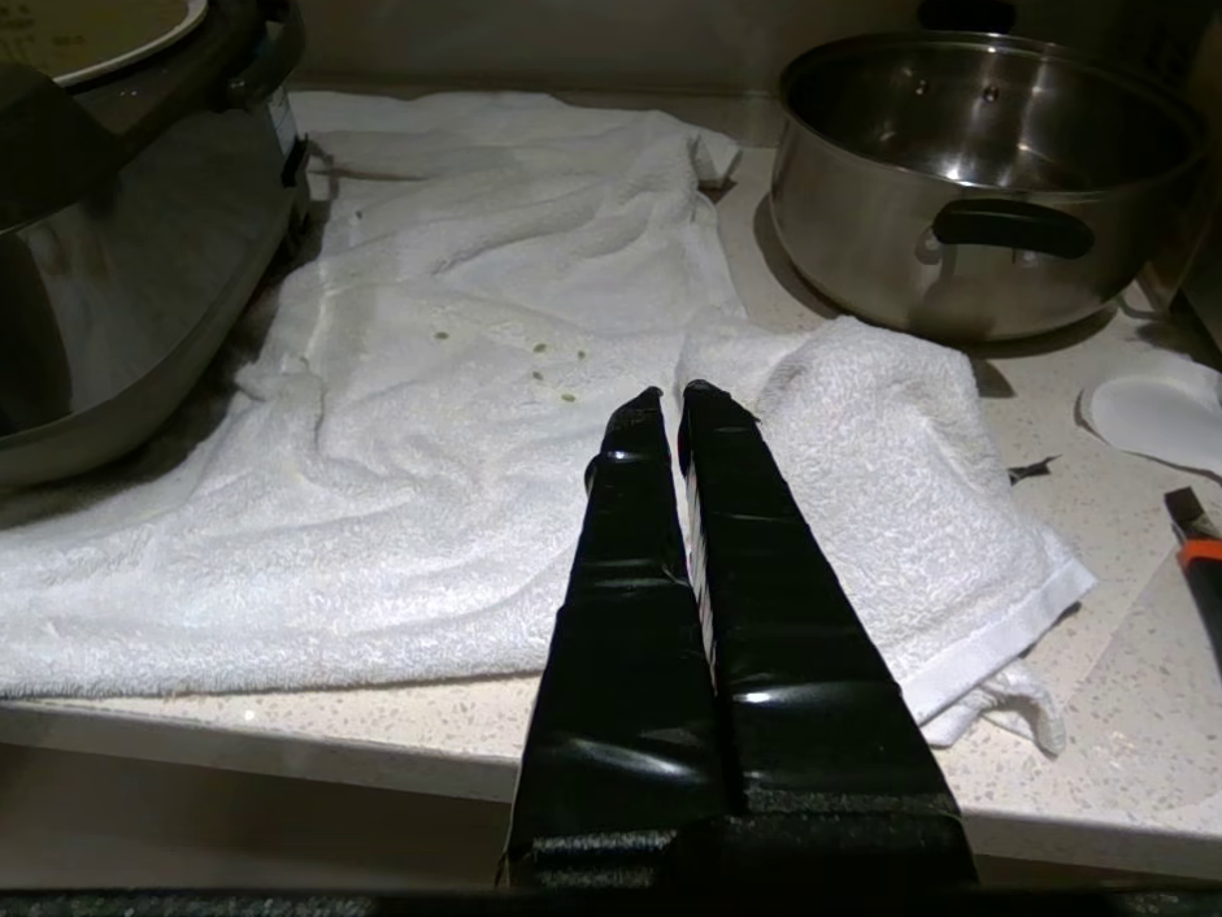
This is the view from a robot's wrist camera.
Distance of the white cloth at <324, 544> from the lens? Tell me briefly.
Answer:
Close to 15.4in.
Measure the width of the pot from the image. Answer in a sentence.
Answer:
I'd put it at 8.9in.
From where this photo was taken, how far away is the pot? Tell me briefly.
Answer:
Roughly 15.9in from the viewpoint.
